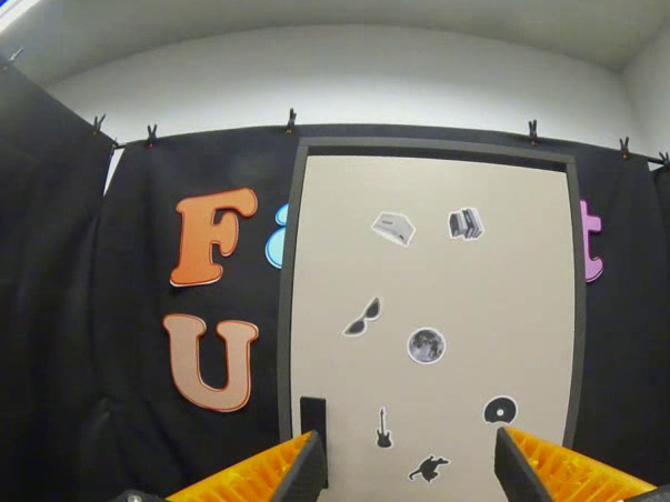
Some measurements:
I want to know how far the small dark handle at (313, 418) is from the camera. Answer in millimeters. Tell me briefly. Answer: Relative to the camera, the small dark handle at (313, 418) sits at a depth of 375mm.
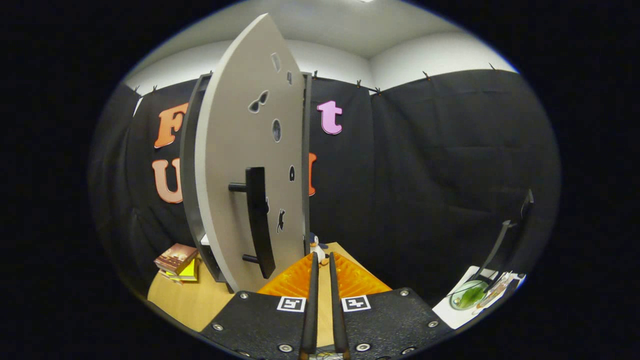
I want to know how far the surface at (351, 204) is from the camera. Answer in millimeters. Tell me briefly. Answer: Relative to the camera, the surface at (351, 204) sits at a depth of 1173mm.
